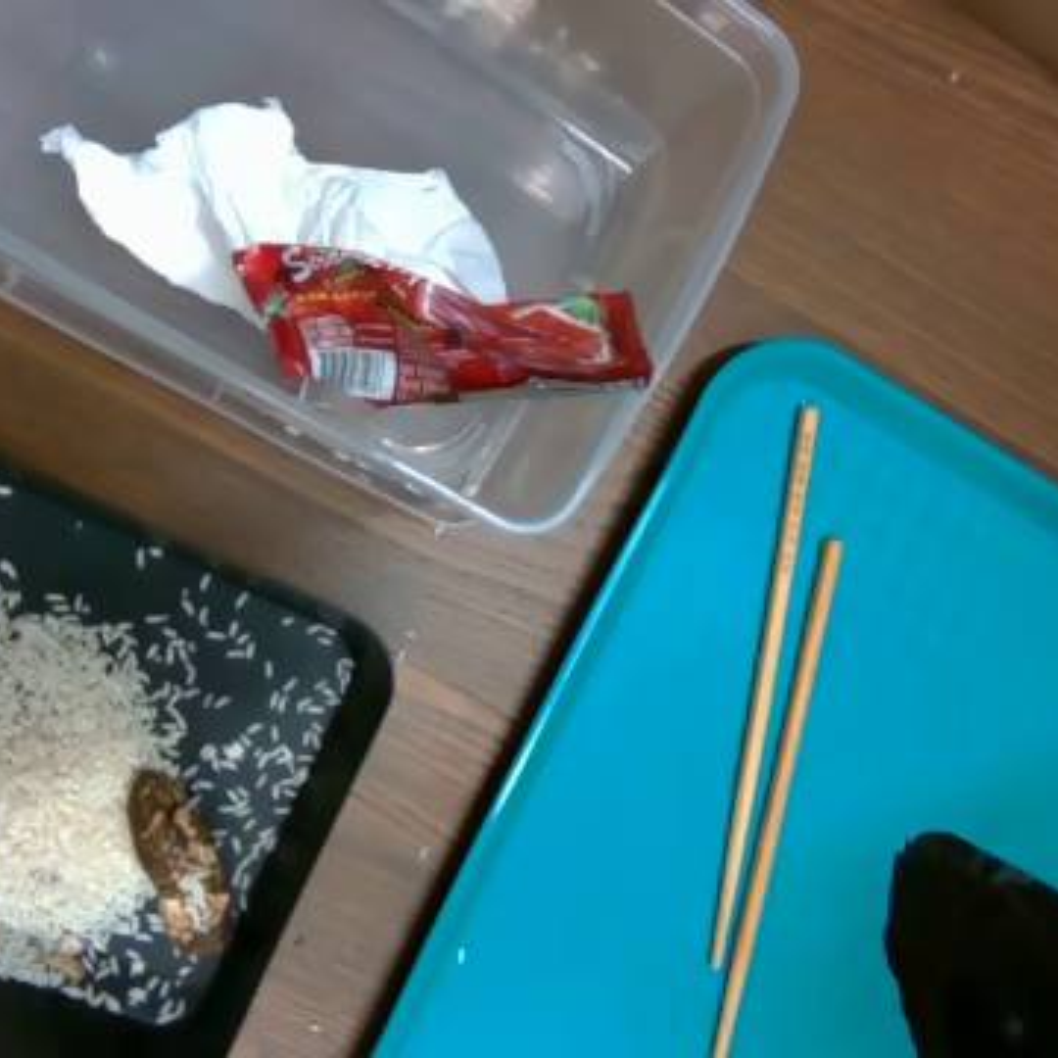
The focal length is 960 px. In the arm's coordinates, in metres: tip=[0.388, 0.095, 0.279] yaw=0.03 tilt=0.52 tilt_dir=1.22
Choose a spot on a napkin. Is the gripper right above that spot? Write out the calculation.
Napkin: pixel (230, 192)
Going straight down, the gripper lands at: (285, 631)
Offset right in the picture ≈ -0.022 m
Offset up in the picture ≈ 0.151 m
Picture right, in the arm's axes = (cos(yaw), sin(yaw)) = (cos(0.03), sin(0.03)) = (1.000, 0.030)
Picture up, in the arm's axes = (-sin(yaw), cos(yaw)) = (-0.030, 1.000)
Move = offset right × picture right + offset up × picture up = -0.022 × (1.000, 0.030) + 0.151 × (-0.030, 1.000) = (-0.027, 0.150) m
New position = tip + move = (0.388, 0.095) + (-0.027, 0.150) = (0.361, 0.245) m
Distance to move = √((-0.027)² + 0.150²) = 0.152 m
Lined up (within 0.02 m)? 0.152 ≥ 0.02, so no
